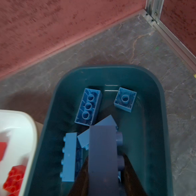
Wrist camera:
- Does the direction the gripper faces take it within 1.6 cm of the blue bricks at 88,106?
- no
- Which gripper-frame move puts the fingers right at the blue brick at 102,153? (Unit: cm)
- 0.0 cm left, then 1.8 cm up, then 0.6 cm back
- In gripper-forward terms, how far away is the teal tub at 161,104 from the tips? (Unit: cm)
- 6.2 cm
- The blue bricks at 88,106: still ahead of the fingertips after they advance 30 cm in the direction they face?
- no
